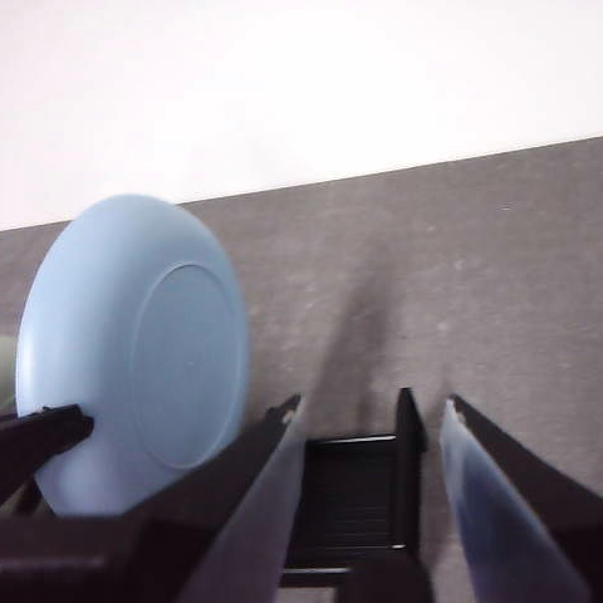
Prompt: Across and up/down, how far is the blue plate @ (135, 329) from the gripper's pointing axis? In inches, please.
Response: left: 4.6 inches; down: 1.7 inches

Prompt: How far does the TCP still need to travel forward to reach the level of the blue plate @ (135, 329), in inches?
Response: 5.5 inches

